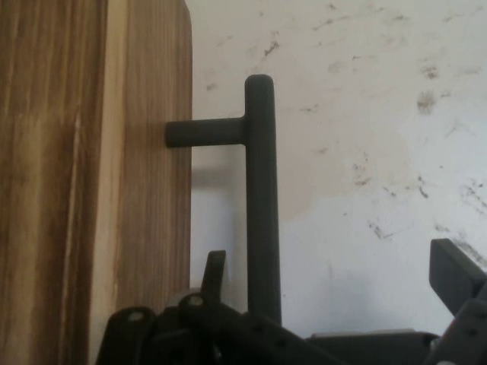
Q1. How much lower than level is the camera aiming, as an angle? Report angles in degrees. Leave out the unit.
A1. 75

